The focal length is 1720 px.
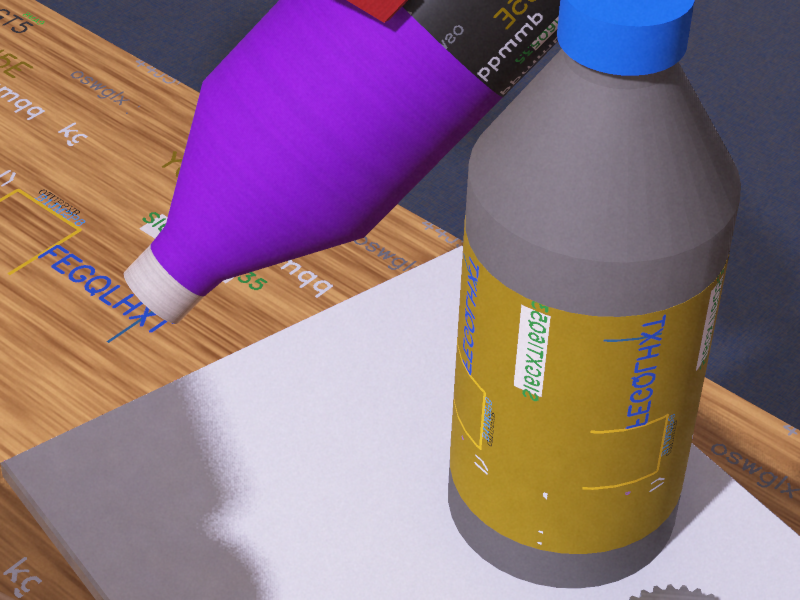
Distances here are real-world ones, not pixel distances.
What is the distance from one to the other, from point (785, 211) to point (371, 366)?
66.96 inches

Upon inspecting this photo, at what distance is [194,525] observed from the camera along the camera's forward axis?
19.33 inches

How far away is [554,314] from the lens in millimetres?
411

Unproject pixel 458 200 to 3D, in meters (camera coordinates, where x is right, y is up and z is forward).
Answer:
(0.074, 0.125, 2.163)

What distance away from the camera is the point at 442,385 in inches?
21.08

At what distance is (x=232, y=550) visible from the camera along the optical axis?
485mm

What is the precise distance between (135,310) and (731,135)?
1456 mm

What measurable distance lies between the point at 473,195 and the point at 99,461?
15.9 centimetres

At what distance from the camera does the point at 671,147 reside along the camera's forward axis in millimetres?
395

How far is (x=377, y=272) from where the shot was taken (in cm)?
99.7

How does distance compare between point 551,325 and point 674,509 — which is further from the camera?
point 674,509

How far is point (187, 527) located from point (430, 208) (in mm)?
1672

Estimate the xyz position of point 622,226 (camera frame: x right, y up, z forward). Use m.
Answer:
(0.051, 0.017, 0.395)

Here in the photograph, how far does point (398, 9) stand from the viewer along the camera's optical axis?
0.61 meters

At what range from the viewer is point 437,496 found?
1.645 ft

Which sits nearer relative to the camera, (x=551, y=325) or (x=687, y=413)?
(x=551, y=325)

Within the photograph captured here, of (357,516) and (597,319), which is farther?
(357,516)
